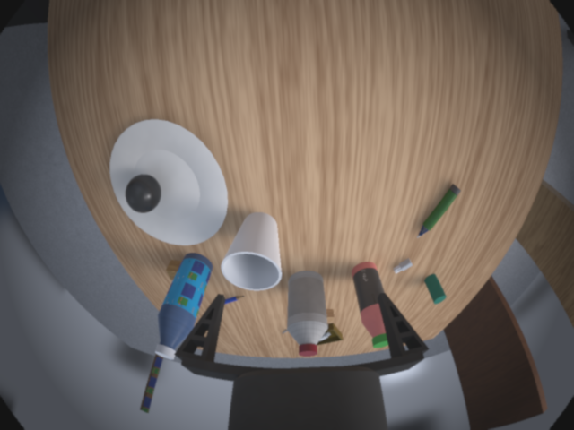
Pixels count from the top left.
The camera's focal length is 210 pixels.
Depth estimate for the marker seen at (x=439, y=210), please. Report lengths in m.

0.276 m

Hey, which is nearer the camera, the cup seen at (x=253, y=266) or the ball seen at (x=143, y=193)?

the ball

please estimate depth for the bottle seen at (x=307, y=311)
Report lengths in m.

0.308 m

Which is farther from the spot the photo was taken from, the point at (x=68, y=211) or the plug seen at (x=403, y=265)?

the point at (x=68, y=211)

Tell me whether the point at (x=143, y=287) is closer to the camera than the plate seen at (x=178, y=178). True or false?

false

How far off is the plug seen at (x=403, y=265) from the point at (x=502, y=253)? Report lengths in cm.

38.7 cm

